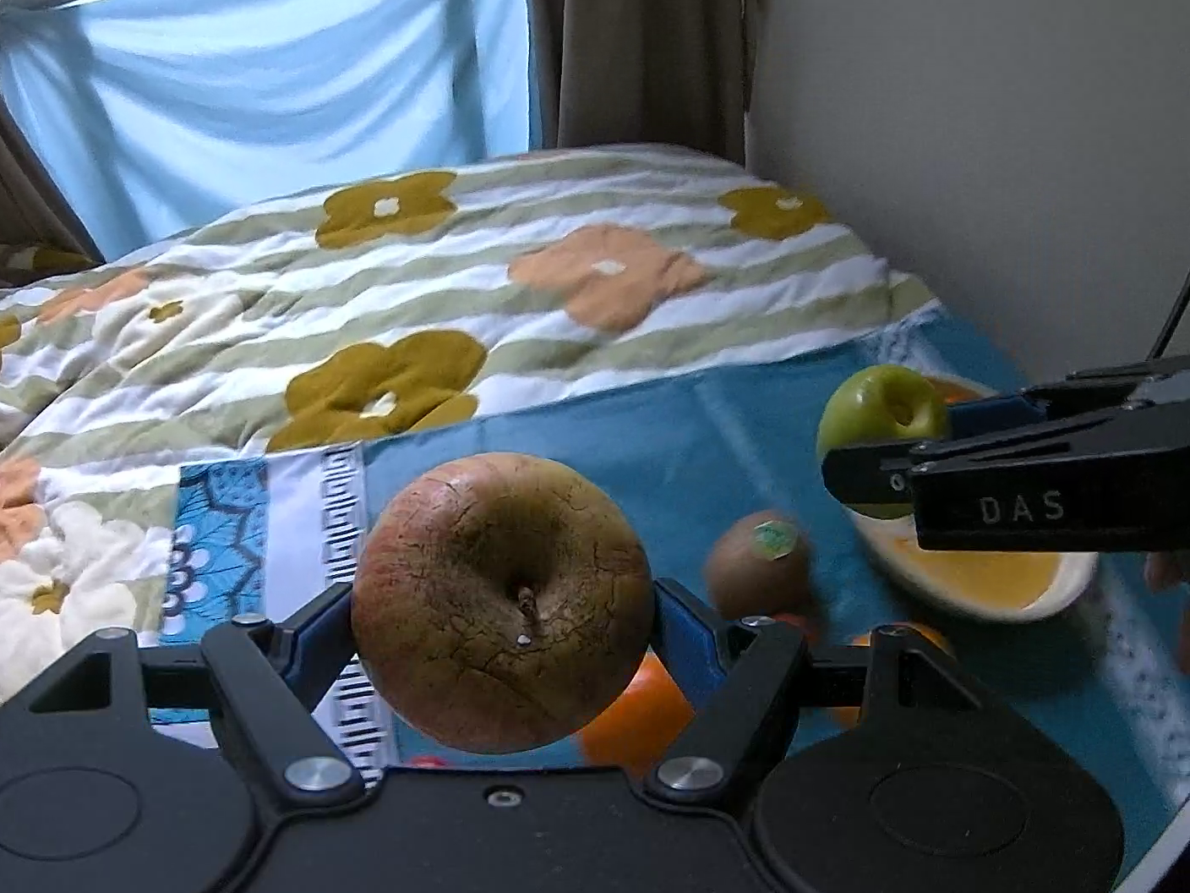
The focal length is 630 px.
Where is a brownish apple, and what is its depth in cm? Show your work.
Pixel: (504, 605)
Edge pixels: (367, 670), (634, 533)
Size in the image = √((634 − 367)² + (670 − 533)²) = 300 px
Physical size ≈ 6.3 cm
Distance from the camera = focal length × physical size / size in the image = 630 × 6.3 / 300 = 13.2 cm
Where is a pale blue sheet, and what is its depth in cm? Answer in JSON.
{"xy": [170, 105], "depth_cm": 119.8}
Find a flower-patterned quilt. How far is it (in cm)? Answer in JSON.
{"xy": [19, 433], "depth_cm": 76.9}
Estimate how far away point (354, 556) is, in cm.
34.7
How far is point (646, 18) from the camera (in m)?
1.197
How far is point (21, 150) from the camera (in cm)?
104.5
